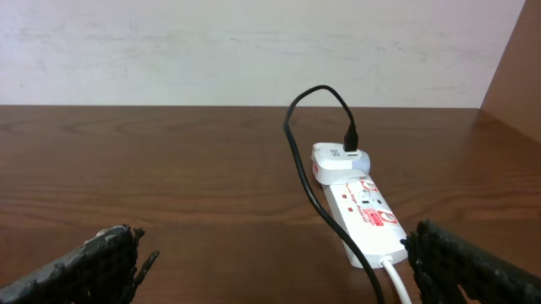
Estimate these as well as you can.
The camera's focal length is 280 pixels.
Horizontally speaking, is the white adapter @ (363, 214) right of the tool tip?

yep

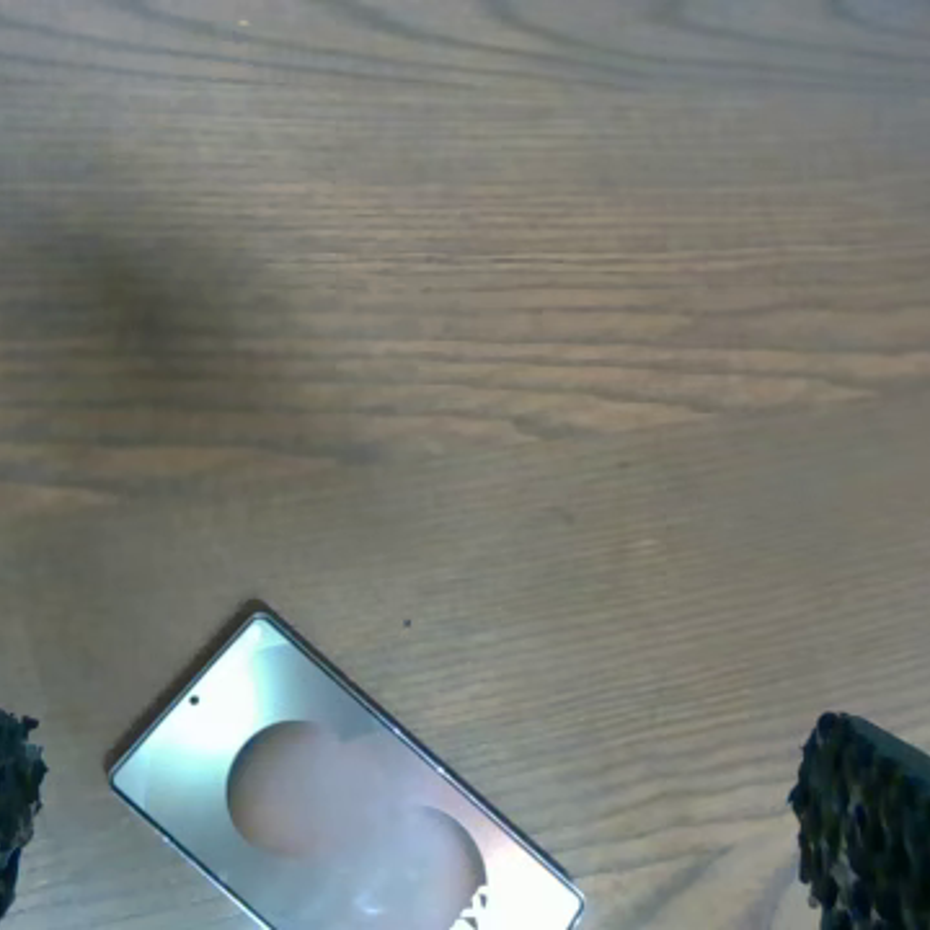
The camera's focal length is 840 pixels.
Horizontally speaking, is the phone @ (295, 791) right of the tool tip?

nope

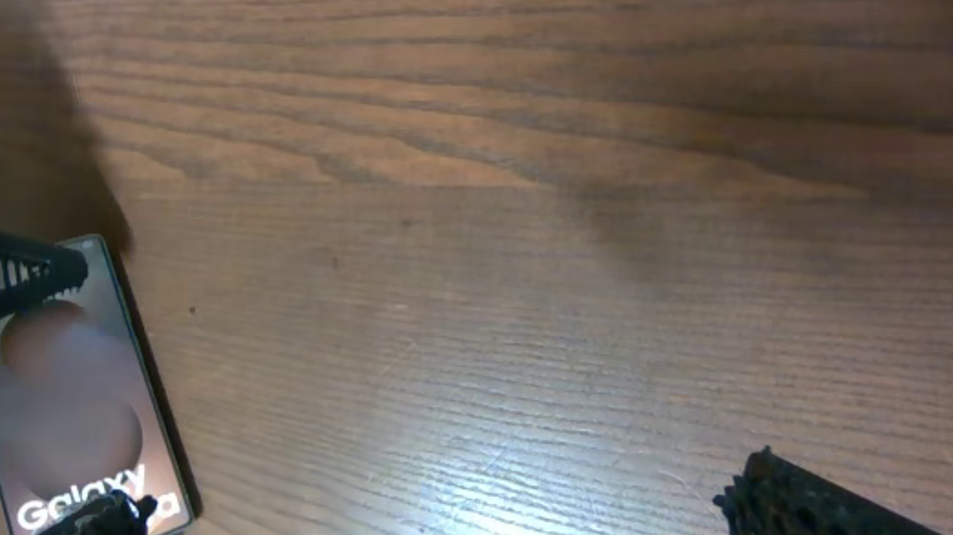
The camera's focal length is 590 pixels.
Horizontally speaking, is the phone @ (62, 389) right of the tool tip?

nope

